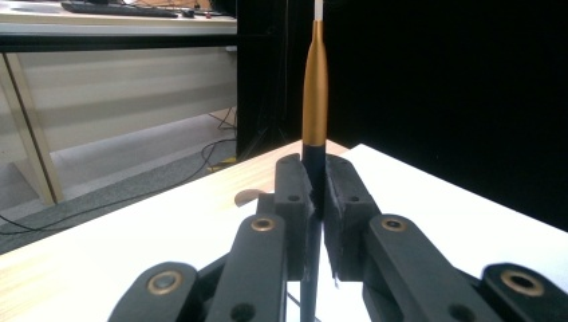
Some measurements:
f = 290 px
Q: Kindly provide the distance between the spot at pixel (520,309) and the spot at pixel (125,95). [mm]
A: 1504 millimetres
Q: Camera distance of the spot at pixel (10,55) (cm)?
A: 95.5 centimetres
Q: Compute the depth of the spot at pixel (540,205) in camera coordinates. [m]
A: 0.925 metres
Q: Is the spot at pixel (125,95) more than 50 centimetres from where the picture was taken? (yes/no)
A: yes
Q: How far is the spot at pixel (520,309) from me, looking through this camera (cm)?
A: 4.9 centimetres
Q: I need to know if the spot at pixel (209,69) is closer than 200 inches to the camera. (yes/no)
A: yes
